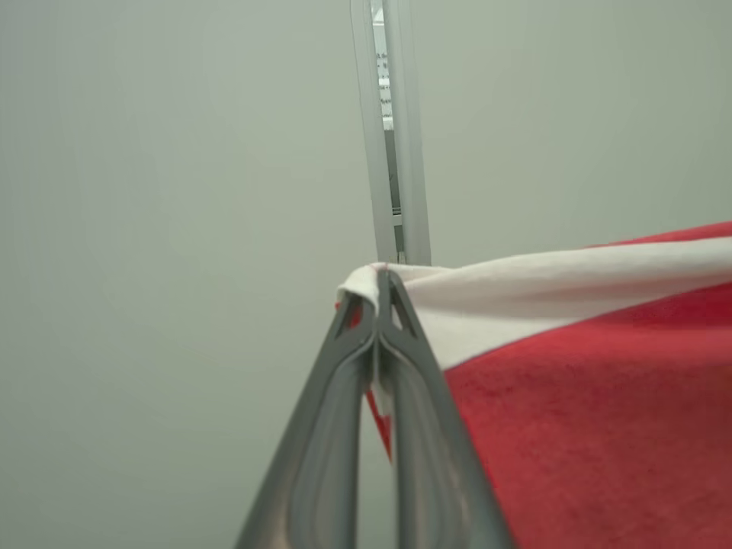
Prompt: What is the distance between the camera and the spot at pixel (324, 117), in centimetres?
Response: Around 48.3 centimetres.

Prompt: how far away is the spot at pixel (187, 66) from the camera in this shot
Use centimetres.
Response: Around 43.1 centimetres.

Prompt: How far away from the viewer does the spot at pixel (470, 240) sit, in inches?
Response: Around 22.7 inches.

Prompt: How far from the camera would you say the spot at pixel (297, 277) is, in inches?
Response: Around 19.9 inches.

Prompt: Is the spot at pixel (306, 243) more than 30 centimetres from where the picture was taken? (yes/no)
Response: Yes.

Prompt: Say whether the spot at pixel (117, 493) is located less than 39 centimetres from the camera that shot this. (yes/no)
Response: No.

